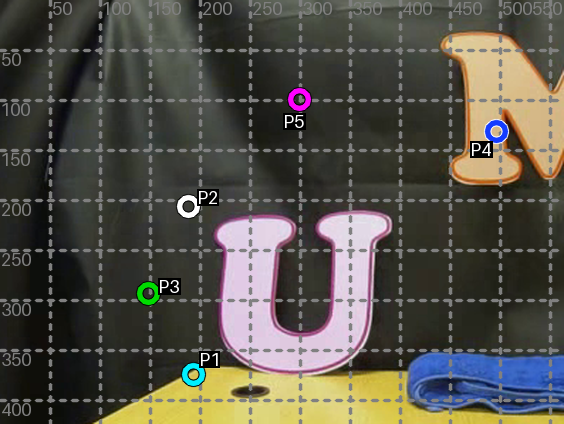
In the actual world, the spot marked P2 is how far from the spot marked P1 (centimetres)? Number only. 33.8
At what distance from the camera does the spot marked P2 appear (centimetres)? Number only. 83.1
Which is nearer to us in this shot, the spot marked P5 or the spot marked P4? spot marked P4
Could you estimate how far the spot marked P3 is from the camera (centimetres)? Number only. 79.3
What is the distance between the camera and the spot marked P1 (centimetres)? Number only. 69.0
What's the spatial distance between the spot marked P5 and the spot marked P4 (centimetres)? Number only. 34.6
